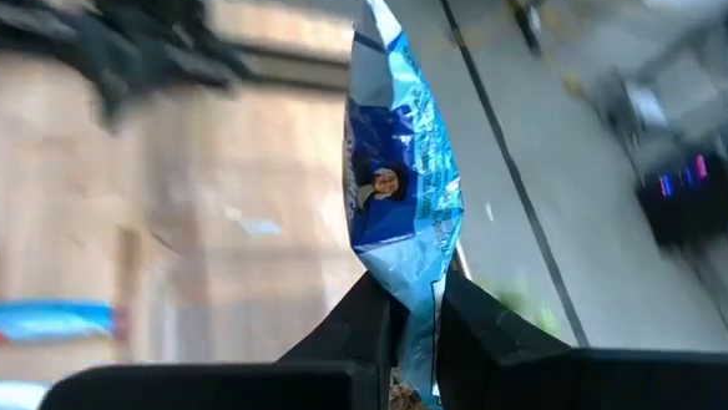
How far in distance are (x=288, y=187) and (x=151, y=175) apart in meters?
0.163

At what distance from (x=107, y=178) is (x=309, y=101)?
297 mm

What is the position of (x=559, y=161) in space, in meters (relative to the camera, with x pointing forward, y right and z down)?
(2.330, 1.126, -0.252)

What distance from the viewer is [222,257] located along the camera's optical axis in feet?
1.510

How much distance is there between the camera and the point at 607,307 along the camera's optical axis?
6.349ft

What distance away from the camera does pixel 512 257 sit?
182.5 cm

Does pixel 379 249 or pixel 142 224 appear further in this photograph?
pixel 142 224

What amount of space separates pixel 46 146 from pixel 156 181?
0.113 meters

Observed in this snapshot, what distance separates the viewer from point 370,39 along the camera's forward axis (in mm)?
82

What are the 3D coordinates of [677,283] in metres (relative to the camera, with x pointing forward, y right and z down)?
(2.275, 1.782, 0.447)

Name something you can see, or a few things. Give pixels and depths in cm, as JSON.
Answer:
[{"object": "blue-wrapped bar", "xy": [395, 180], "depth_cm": 8.1}]

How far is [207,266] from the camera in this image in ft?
1.474

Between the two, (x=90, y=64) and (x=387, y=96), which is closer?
(x=387, y=96)

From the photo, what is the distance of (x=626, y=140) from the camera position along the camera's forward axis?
2.793 metres

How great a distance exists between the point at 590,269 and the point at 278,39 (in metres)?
1.951

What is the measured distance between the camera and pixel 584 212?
2.202 m

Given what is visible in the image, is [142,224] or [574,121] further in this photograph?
[574,121]

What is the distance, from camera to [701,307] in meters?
2.267
